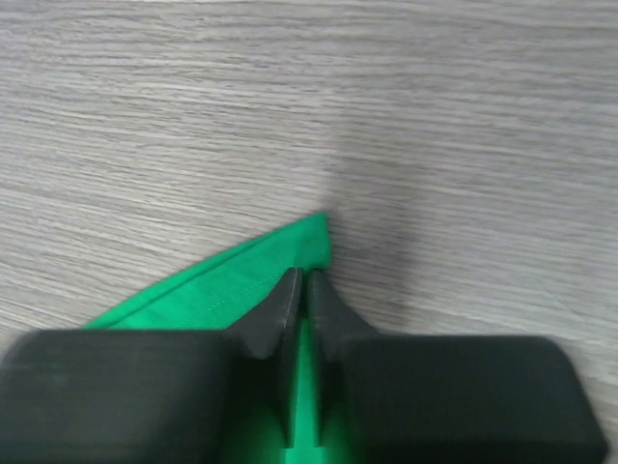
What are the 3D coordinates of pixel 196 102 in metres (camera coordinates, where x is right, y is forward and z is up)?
(-0.048, 0.159, 0.054)

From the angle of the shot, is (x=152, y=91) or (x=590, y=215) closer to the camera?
(x=590, y=215)

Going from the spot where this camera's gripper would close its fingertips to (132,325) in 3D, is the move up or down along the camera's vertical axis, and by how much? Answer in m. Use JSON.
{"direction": "down", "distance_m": 0.027}

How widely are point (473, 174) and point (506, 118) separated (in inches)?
0.84

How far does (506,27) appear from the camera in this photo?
0.411 feet

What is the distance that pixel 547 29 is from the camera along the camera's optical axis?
0.122m

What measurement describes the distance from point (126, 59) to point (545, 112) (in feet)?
0.554

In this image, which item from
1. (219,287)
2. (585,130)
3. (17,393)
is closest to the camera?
(17,393)

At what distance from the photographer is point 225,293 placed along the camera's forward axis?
16.4 centimetres

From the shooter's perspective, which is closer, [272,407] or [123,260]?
[272,407]

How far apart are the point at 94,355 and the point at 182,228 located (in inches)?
5.50

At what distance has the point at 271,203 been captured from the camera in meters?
0.155

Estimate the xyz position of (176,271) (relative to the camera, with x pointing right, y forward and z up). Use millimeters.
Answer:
(-61, 171, -18)

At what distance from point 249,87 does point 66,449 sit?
144 millimetres

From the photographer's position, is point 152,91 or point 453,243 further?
point 152,91

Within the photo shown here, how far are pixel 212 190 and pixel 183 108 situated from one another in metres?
0.037

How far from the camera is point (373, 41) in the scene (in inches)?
5.40

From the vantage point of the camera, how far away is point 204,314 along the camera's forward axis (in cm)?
16.8

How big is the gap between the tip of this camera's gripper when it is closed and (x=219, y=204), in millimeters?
48

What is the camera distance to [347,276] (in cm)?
15.0

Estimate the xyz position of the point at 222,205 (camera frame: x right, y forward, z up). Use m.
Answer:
(-0.037, 0.161, 0.011)

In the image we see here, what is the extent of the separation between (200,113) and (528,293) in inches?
5.72

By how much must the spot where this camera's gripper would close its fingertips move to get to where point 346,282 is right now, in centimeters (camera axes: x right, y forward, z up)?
(1.7, 0.1, -0.2)

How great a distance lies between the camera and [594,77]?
120mm

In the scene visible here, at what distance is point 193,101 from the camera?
159 millimetres

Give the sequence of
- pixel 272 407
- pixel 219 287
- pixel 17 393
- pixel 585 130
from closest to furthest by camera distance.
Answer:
pixel 17 393, pixel 272 407, pixel 585 130, pixel 219 287

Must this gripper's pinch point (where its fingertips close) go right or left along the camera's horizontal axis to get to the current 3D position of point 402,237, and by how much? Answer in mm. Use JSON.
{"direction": "right", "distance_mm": 37}
